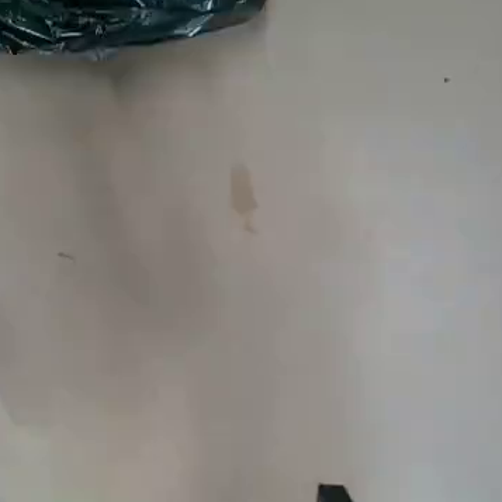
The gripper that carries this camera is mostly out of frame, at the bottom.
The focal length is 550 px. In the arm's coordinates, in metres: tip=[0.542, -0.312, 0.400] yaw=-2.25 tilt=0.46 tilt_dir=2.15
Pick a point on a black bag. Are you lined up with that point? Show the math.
Black bag: pixel (49, 11)
Going straight down, the gripper lands at: (159, 492)
Gap right in the image ≈ -0.171 m
Gap up in the image ≈ 0.101 m
Image right, in the arm's axes = (cos(yaw), sin(yaw)) = (cos(-2.25), sin(-2.25)) = (-0.628, -0.778)
Image up, in the arm's axes = (-sin(yaw), cos(yaw)) = (0.778, -0.628)
Move = gap right × image right + gap up × image up = -0.171 × (-0.628, -0.778) + 0.101 × (0.778, -0.628) = (0.186, 0.070) m
Target = tip + move = (0.542, -0.312) + (0.186, 0.070) = (0.728, -0.242) m
Distance to move = √(0.186² + 0.070²) = 0.199 m
Lined up (within 0.02 m)? 0.199 ≥ 0.02, so no
